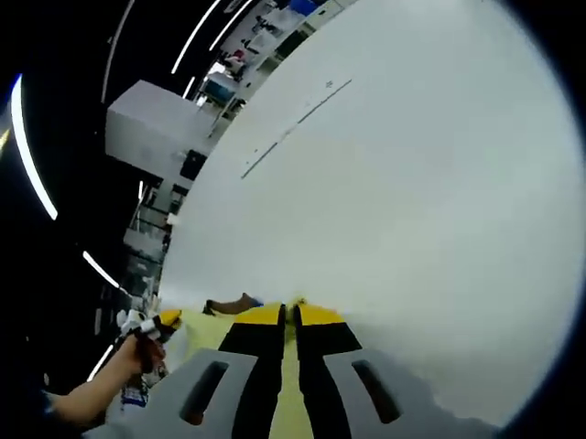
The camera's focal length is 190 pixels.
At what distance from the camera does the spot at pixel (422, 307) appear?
3.5 inches.
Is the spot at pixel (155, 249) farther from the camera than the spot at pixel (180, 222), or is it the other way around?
The spot at pixel (155, 249).
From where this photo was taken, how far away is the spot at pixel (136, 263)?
210.6 inches.
